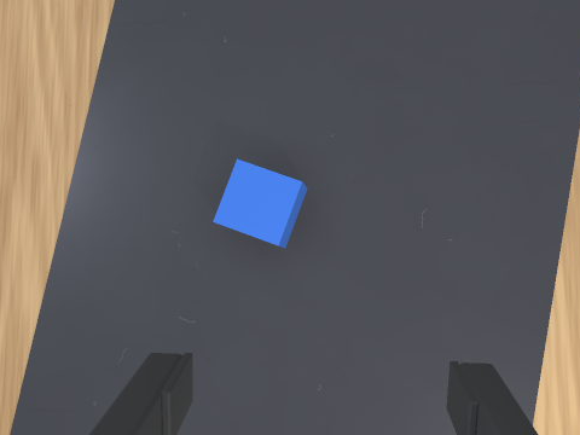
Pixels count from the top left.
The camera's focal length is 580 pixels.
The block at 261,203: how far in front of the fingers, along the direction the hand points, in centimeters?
approx. 30.4cm
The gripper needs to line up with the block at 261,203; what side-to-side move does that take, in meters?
left 0.050m
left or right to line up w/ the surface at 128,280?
left
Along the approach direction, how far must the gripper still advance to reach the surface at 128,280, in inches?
approx. 12.9in
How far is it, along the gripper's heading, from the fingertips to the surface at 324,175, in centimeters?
approx. 33.8cm
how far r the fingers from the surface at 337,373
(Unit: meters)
approx. 0.322m
